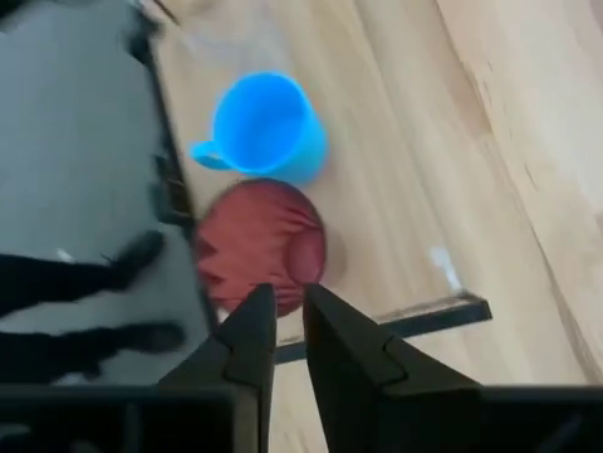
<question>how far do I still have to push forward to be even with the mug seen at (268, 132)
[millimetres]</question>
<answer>Close to 319 millimetres.</answer>
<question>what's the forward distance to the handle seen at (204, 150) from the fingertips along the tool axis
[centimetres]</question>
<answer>Around 28.1 centimetres forward.</answer>
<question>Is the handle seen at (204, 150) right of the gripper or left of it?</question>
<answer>Left!</answer>
